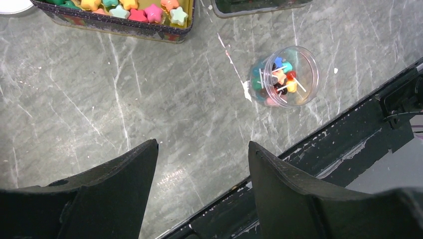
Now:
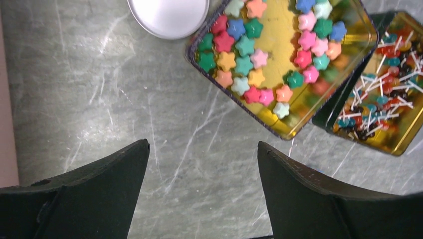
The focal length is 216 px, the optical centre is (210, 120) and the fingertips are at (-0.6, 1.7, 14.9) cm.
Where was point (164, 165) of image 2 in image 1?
[108, 132]
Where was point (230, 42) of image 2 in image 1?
out of view
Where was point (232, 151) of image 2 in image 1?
[166, 84]
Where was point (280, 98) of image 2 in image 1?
[168, 6]
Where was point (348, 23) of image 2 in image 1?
out of view
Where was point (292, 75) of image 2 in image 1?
out of view
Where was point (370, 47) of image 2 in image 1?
out of view
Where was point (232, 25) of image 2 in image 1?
out of view
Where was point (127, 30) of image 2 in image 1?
out of view
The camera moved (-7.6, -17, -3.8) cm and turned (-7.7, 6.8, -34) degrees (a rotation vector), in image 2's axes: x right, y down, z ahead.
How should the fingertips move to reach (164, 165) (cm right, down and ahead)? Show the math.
In image 1: (108, 132)
Lens distortion: small
With the camera's turn undone = (108, 132) rotated by (7.7, -6.8, 34) degrees = (94, 32)
Disparity in y = 32 - 165 = -133 px
Pixels from centre = 32 - 120 = -88 px
Depth = (focal length * move down - pixels from centre * move ahead) / disparity = (216 * (-17) - (-88) * (-3.8)) / (-133) = (-3672 - 334.4) / (-133) = -4006.4 / (-133) = 30.1 cm
Right of the camera = (x - centre x) * depth / focal length = (164 - 210) * 30.1 / 216 = -6.4 cm
Down from the camera = (y - centre y) * depth / focal length = (165 - 120) * 30.1 / 216 = 6.3 cm
From the fingertips = (right, down, depth) - fingertips = (-6.4, 6.3, 30.1) - (-0.6, 1.7, 14.9) = (-5.8, 4.6, 15.2) cm
Between the fingers? no
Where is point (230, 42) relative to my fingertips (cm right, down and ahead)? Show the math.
In image 1: out of view, so can't triangulate
Depth ≈ 24.6 cm
Right of the camera = (x - centre x) * depth / focal length = (230 - 210) * 24.6 / 216 = 2.3 cm
Down from the camera = (y - centre y) * depth / focal length = (42 - 120) * 24.6 / 216 = -8.9 cm
From the fingertips = (right, down, depth) - fingertips = (2.3, -8.9, 24.6) - (-0.6, 1.7, 14.9) = (2.9, -10.6, 9.7) cm
Between the fingers? no
